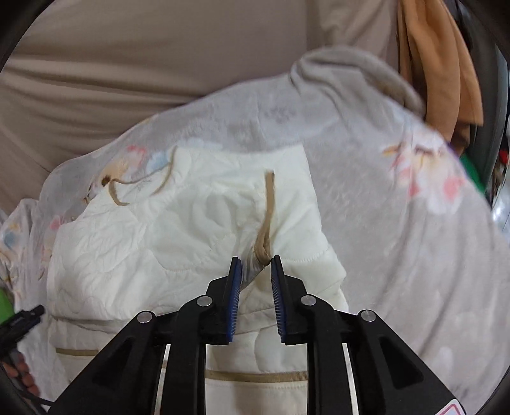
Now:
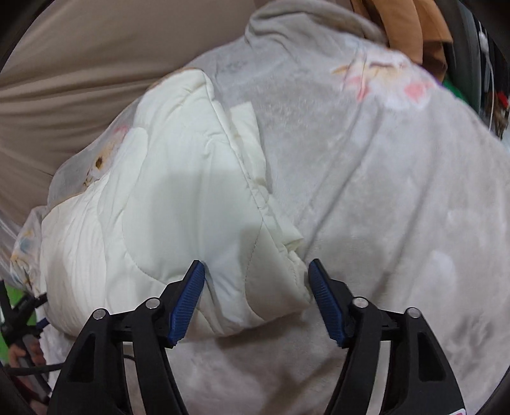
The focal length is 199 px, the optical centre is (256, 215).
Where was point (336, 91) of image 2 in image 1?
[388, 182]
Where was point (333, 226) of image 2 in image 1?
hidden
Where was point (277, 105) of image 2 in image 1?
[334, 188]
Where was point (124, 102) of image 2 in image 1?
[141, 114]
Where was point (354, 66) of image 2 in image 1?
[405, 152]
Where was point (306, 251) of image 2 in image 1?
hidden
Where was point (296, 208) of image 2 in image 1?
hidden
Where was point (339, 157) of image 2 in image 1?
[393, 270]
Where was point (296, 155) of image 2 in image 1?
[358, 261]
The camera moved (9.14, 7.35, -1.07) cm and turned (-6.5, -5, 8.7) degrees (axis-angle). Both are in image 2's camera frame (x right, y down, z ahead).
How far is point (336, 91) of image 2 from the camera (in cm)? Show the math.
Match in image 1: (388, 182)
Lens distortion: too large to triangulate
Depth ≈ 23.0 cm
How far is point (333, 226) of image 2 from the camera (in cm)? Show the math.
Match in image 1: hidden, so can't triangulate
Depth ≈ 15.0 cm
